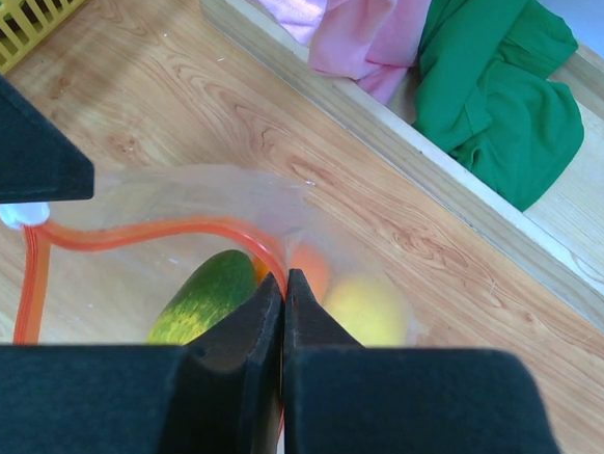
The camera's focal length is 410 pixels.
sensor-to-point x=152, y=354 distance:
33 mm
point x=19, y=49 depth (from camera):
384 mm
point x=382, y=111 depth (from camera):
378 mm
